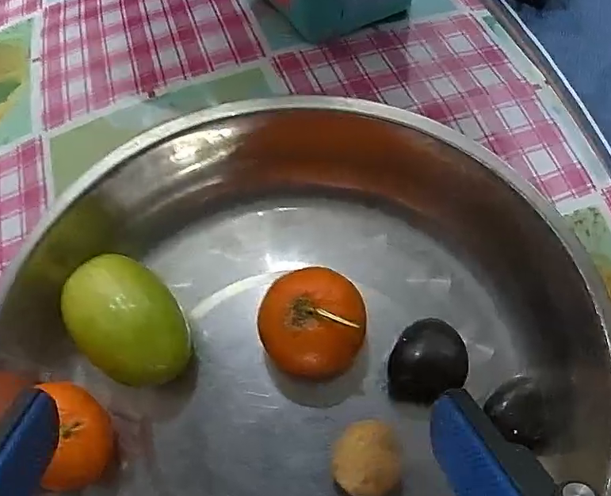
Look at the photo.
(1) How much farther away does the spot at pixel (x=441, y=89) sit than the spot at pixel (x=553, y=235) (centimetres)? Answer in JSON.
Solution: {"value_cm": 6.5}
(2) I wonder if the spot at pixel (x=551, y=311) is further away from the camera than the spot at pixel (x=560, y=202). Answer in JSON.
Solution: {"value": false}
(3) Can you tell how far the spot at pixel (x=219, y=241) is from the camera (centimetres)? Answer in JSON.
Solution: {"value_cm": 19.6}
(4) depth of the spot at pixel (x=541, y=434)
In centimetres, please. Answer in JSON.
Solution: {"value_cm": 14.8}
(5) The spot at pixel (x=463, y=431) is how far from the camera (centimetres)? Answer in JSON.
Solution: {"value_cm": 9.4}
